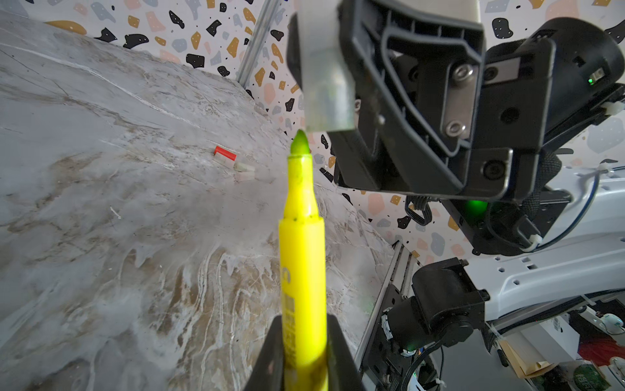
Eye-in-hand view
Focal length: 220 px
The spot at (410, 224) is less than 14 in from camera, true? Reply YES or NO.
NO
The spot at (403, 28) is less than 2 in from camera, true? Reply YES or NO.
NO
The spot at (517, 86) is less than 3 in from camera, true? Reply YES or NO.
NO
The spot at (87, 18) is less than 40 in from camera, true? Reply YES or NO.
YES
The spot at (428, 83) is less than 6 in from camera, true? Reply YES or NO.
YES
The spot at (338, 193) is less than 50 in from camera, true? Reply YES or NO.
YES
